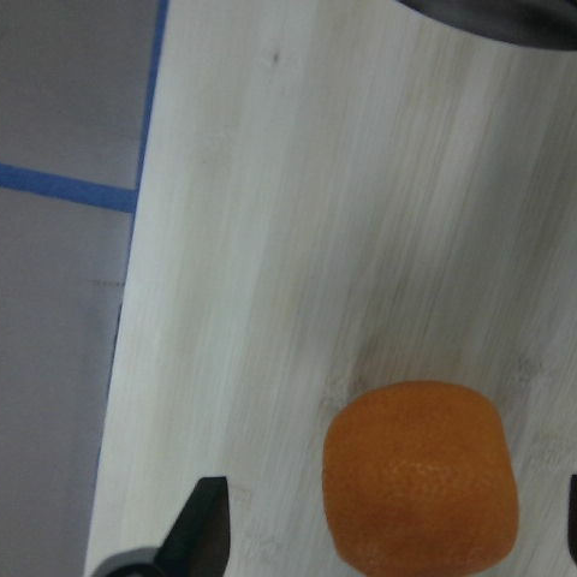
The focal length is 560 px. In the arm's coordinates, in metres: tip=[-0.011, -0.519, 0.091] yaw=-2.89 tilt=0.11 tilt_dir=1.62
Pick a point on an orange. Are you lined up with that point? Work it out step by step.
Orange: pixel (420, 475)
Where the gripper would land: (389, 439)
Error right in the picture ~ 0.009 m
Error up in the picture ~ -0.008 m
Picture right, in the arm's axes = (cos(yaw), sin(yaw)) = (cos(-2.89), sin(-2.89)) = (-0.969, -0.249)
Picture up, in the arm's axes = (-sin(yaw), cos(yaw)) = (0.249, -0.969)
Move = error right * picture right + error up * picture up = 0.009 * (-0.969, -0.249) + (-0.008) * (0.249, -0.969) = (-0.011, 0.006) m
New position = tip + move = (-0.011, -0.519) + (-0.011, 0.006) = (-0.022, -0.513) m
Length of the move = sqrt((-0.011)**2 + 0.006**2) = 0.013 m
Lined up (within 0.02 m)? 0.013 < 0.02, so yes
